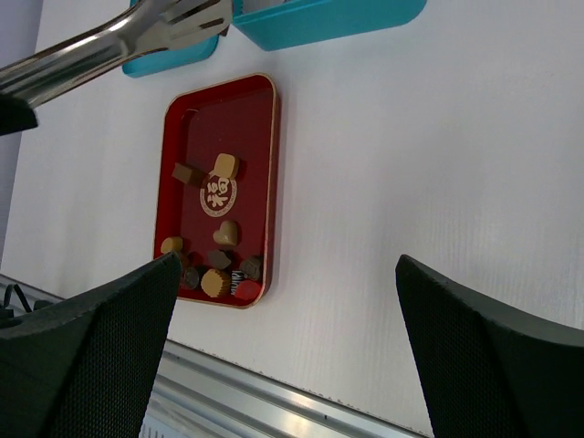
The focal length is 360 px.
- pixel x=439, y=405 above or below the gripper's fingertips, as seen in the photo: Below.
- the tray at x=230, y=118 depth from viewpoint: 0.407 metres.
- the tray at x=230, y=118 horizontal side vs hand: Left.
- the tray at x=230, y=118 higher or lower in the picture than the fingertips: Higher.
